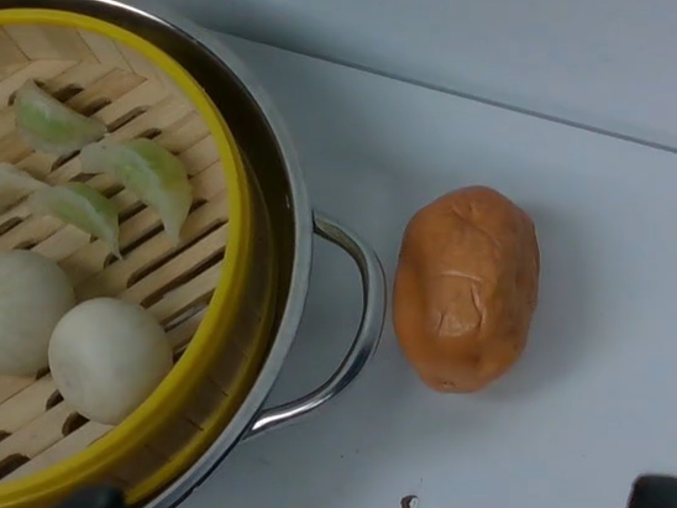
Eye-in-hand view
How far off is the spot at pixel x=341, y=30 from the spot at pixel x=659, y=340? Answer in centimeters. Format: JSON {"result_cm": 21.6}
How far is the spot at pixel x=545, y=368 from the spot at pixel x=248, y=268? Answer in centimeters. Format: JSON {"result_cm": 14.7}
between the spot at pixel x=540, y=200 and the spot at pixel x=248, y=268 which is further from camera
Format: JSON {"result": "spot at pixel x=540, y=200"}
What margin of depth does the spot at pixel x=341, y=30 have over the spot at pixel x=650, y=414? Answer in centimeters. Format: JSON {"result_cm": 7.5}
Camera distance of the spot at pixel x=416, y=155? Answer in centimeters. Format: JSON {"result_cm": 55.3}
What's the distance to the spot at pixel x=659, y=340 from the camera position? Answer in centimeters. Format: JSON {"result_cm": 50.3}
